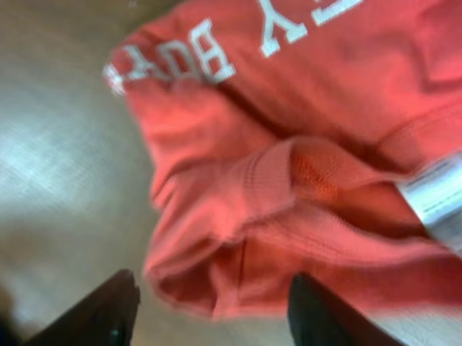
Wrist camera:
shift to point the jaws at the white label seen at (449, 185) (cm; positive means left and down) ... -11, -1
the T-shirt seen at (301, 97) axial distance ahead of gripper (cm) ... 8
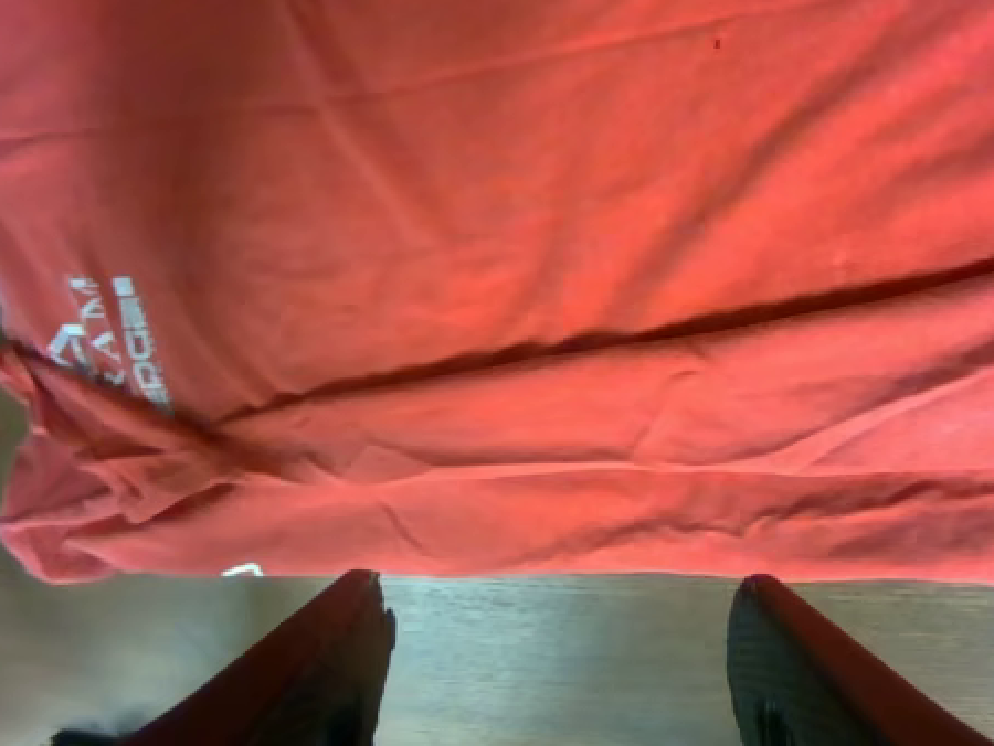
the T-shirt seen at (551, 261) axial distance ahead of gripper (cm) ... 20
